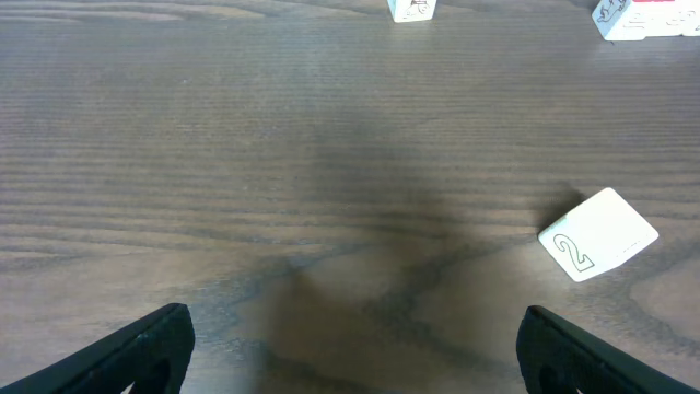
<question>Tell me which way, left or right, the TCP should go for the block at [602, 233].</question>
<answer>Right</answer>
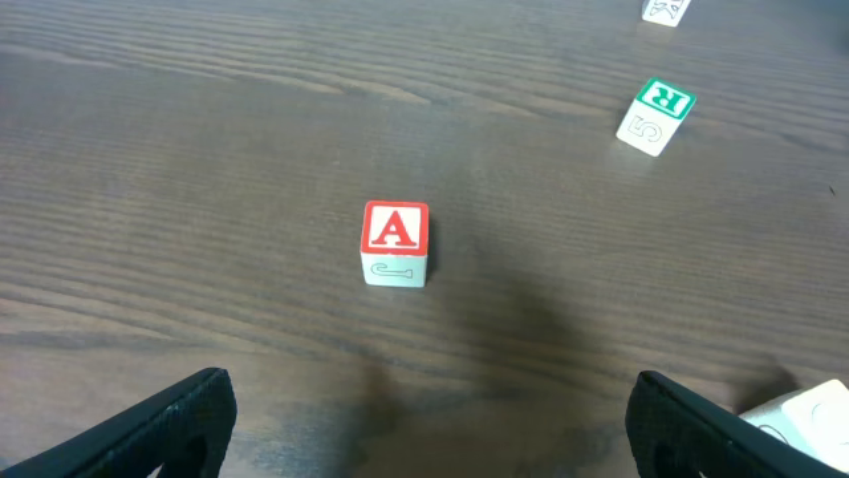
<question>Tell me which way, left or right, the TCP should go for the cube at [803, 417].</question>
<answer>Right</answer>
